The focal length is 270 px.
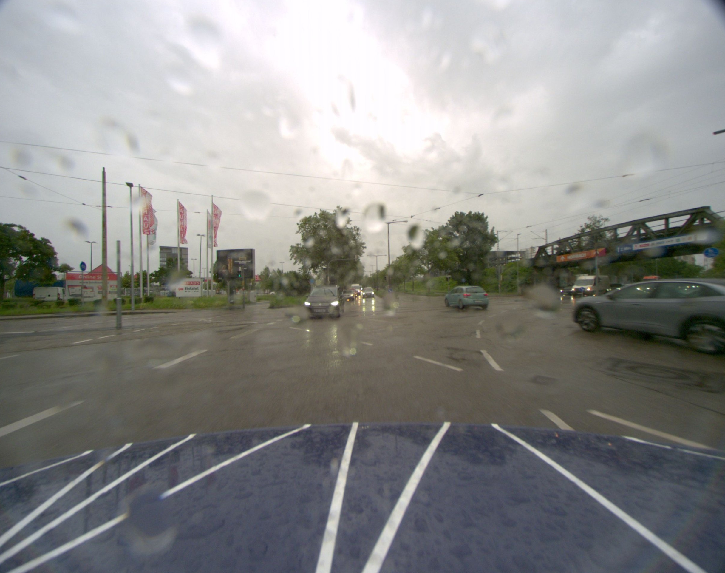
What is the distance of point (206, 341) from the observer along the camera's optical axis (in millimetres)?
8189

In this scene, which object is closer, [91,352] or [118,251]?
[91,352]

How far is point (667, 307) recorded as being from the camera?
6565 millimetres

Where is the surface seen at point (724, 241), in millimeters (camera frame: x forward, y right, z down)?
(19878, 25637, -3169)

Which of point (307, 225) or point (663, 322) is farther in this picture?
point (307, 225)

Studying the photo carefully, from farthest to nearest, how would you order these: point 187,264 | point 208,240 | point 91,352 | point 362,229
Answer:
point 187,264
point 362,229
point 208,240
point 91,352

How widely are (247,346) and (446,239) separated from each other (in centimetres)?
5104

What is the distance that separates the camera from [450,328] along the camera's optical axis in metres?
10.2

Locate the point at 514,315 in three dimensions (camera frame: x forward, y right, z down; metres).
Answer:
(14.36, 7.93, 1.49)

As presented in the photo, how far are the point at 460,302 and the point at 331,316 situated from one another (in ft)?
28.0

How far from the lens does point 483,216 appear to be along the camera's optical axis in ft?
180

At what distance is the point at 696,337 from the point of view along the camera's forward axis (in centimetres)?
598

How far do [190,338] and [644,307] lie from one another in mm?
12953

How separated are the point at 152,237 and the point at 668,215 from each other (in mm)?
57094

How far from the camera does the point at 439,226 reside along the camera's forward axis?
64.1 meters

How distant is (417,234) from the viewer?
5221 centimetres

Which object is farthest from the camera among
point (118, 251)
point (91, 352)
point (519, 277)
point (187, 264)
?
point (187, 264)

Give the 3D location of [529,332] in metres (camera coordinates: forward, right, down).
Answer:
(9.21, 5.58, 1.52)

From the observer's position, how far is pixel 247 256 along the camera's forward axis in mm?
25353

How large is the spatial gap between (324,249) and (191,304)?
25.8 metres

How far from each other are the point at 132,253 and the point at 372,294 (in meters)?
31.0

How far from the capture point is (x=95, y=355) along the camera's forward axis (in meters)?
6.71

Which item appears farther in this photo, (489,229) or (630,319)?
(489,229)
